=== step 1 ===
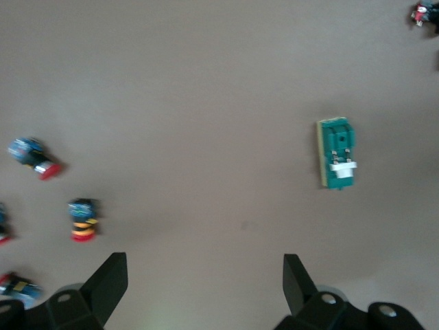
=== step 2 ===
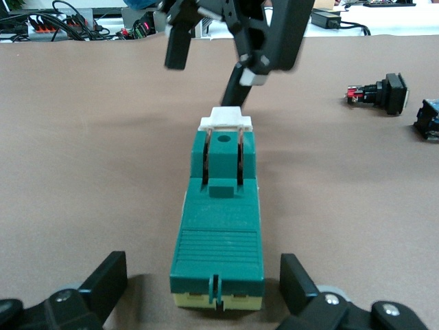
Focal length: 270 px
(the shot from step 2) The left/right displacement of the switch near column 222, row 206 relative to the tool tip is 0.011m to the right.
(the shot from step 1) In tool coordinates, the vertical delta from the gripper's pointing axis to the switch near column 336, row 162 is 0.046m up.
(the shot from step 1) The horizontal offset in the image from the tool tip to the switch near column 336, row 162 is 0.202m to the right.
